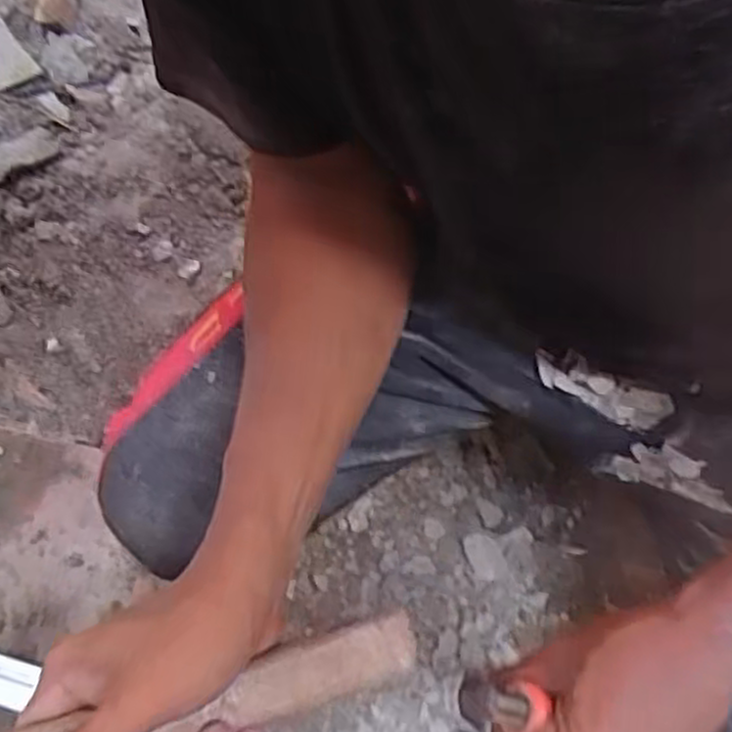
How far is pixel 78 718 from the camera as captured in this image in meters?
0.331

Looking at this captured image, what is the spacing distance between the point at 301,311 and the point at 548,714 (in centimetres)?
23.9

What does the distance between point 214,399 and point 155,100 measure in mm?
604

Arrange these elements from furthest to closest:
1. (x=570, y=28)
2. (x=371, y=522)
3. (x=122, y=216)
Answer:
(x=122, y=216) → (x=371, y=522) → (x=570, y=28)

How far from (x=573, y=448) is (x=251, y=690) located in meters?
0.505

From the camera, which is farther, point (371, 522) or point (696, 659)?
point (371, 522)

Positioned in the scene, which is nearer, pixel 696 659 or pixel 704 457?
pixel 696 659

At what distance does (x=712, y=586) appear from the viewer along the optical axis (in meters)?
0.380

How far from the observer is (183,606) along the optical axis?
345 mm

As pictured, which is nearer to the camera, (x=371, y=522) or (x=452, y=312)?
(x=452, y=312)

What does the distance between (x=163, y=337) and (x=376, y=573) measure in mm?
333

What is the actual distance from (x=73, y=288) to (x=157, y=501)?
0.463m

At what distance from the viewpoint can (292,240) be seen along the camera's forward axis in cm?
40.6

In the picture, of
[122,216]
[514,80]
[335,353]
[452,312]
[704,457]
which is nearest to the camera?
[514,80]

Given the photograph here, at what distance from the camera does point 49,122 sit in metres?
0.908

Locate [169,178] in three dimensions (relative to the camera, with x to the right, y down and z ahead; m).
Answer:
(-0.223, -0.213, 0.881)

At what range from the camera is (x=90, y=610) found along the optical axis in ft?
2.287

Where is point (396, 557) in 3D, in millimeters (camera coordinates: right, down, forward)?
(27, 172, 710)

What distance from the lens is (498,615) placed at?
0.698 meters

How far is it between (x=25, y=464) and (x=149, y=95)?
0.475 meters

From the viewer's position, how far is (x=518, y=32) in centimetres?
22.6

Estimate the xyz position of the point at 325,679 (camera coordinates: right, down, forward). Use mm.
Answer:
(-20, 150, 375)

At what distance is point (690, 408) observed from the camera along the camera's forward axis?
21.37 inches
